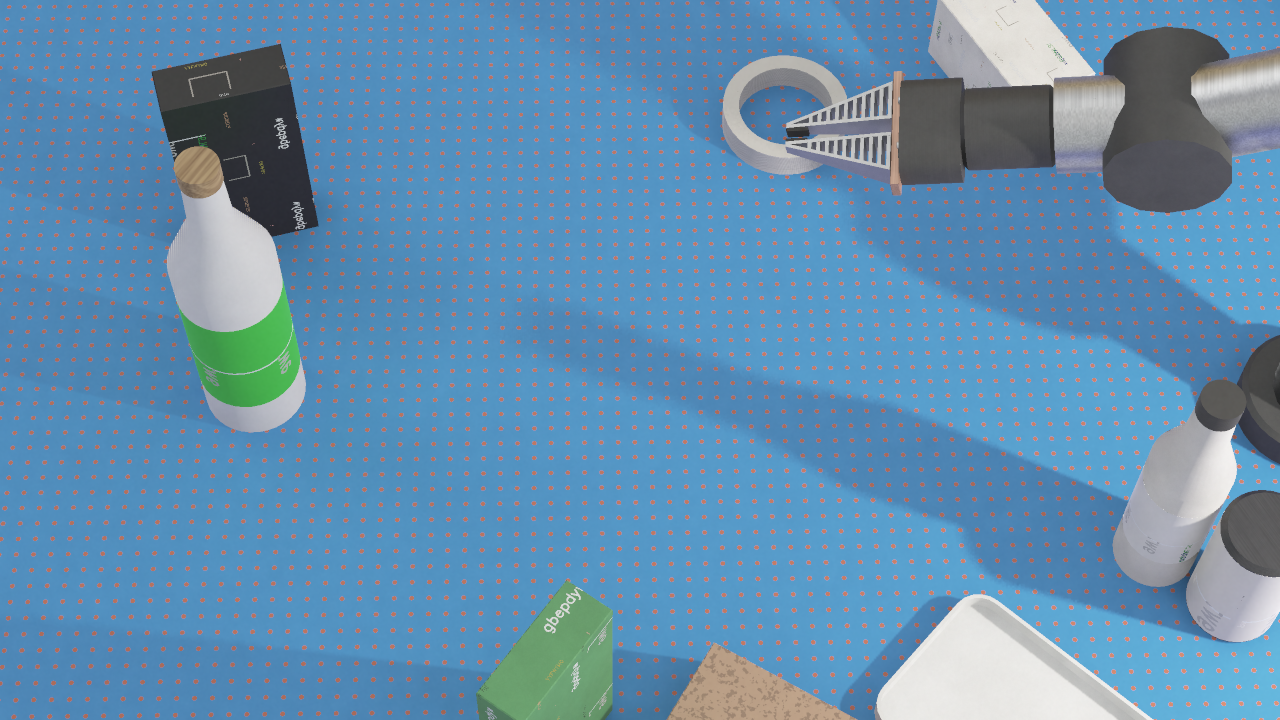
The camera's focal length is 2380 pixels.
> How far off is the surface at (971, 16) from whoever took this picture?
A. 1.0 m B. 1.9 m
B.
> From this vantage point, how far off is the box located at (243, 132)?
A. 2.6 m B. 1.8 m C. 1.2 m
B.
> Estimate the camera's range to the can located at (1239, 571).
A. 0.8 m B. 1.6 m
B.
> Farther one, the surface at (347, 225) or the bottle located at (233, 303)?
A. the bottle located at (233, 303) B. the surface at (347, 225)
B.
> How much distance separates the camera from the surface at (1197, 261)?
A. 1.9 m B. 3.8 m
A.
